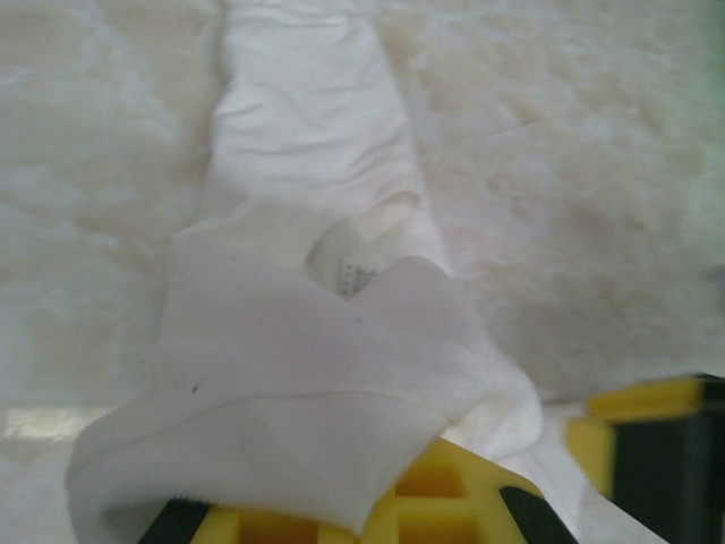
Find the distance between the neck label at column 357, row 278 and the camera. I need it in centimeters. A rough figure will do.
28 centimeters.
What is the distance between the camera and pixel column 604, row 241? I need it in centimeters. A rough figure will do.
38 centimeters.
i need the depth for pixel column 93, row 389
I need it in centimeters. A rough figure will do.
23 centimeters.
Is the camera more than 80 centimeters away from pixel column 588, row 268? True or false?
False.
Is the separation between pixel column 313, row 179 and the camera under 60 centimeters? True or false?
True.
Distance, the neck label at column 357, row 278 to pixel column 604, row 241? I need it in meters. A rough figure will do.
0.23 meters.
